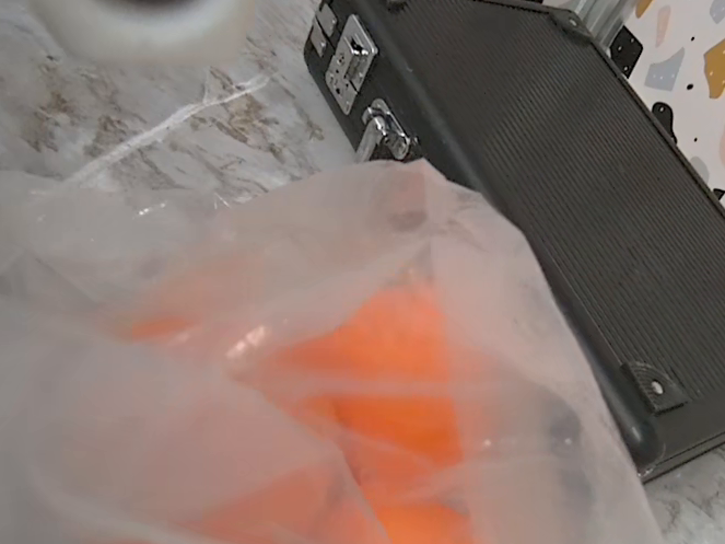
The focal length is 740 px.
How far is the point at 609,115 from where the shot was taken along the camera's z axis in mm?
450

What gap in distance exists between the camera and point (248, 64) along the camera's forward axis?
43.9cm

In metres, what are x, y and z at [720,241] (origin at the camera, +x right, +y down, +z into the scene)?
(0.213, -0.017, 0.414)

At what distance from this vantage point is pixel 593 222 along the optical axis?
0.368 metres

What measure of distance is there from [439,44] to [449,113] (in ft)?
0.179

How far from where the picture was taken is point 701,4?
0.629 meters

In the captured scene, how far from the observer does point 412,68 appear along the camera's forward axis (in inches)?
15.26

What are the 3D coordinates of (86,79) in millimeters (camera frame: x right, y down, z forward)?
(-124, -81, 379)

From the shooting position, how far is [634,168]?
0.424 m

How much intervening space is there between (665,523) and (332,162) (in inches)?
9.74

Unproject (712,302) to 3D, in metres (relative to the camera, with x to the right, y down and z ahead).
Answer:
(0.187, 0.015, 0.369)

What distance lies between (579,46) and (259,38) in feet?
0.682

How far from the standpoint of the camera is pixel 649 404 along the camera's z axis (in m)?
0.291

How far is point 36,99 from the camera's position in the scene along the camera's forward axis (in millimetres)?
358

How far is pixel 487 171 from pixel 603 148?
4.13 inches

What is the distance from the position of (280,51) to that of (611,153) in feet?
0.659

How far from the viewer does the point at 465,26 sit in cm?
44.0
